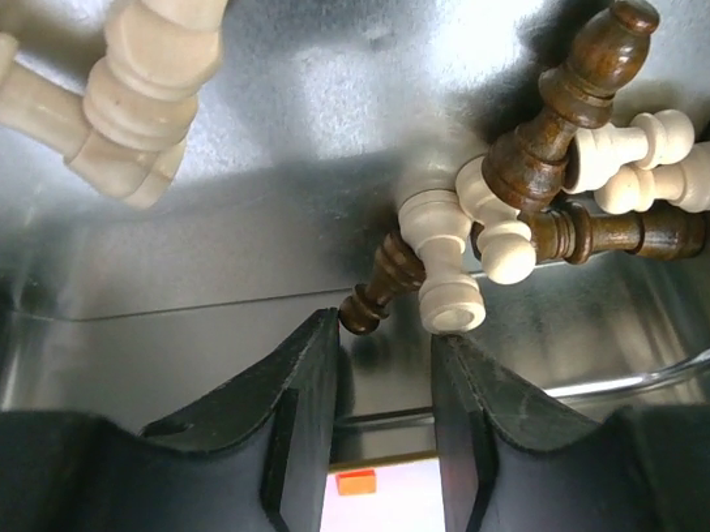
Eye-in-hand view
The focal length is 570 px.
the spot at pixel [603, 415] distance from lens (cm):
13.6
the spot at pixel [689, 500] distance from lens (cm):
3.0
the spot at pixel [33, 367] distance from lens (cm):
15.5
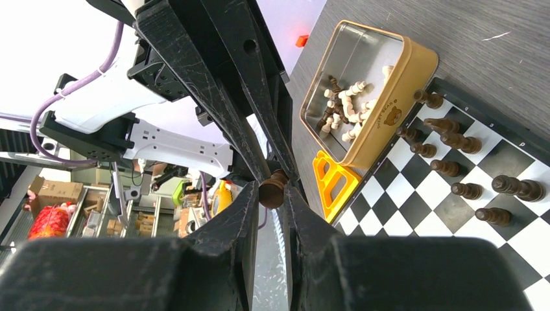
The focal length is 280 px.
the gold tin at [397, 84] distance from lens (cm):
33.9
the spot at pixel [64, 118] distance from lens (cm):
38.4
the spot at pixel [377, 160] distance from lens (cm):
38.3
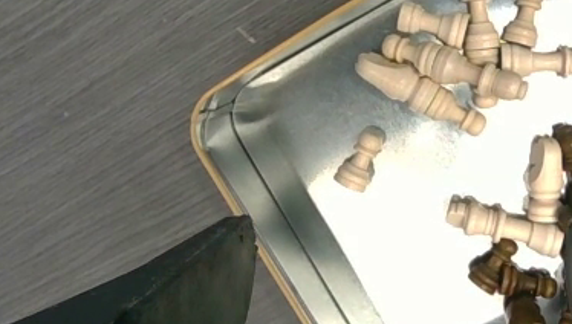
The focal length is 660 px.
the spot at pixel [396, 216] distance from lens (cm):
32.3
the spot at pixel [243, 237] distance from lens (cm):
14.9
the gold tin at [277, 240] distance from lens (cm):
32.4
